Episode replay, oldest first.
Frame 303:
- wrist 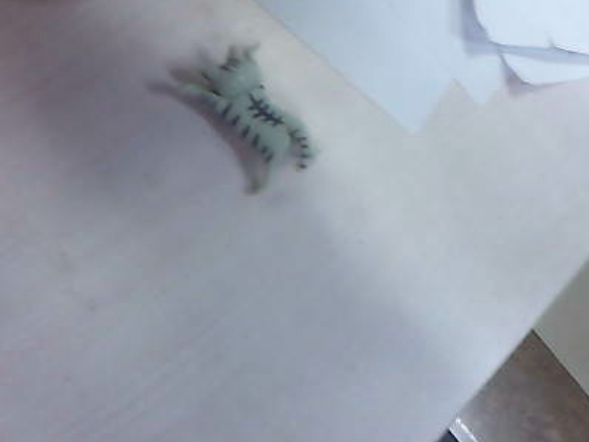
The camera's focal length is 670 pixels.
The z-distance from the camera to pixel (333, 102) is 29.3 centimeters.
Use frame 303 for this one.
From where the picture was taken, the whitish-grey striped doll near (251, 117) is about 26.7 centimeters away.
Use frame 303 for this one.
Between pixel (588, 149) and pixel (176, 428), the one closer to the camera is pixel (176, 428).
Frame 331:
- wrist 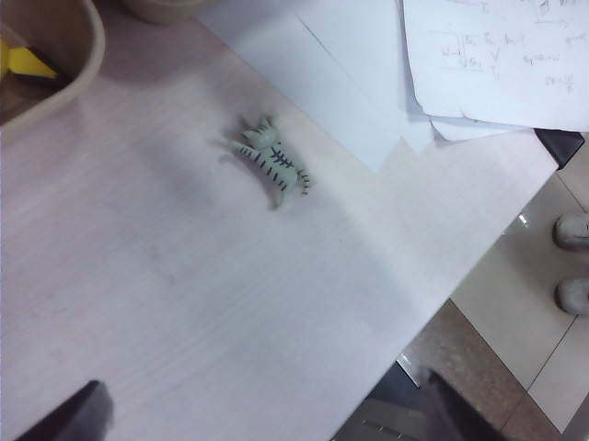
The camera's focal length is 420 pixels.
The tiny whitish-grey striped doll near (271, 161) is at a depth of 26.1 centimeters.
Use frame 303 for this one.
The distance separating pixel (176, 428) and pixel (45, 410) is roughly 4.6 centimeters.
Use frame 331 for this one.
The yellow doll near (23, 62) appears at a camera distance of 22.0 centimeters.
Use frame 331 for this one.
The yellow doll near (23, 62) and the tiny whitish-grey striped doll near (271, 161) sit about 14.2 centimeters from each other.
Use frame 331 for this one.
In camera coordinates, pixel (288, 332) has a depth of 25.9 centimeters.
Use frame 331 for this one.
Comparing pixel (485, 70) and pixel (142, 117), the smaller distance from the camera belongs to pixel (142, 117).
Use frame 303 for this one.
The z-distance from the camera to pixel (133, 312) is 25.2 centimeters.
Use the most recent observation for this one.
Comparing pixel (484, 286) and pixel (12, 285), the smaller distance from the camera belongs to pixel (12, 285).
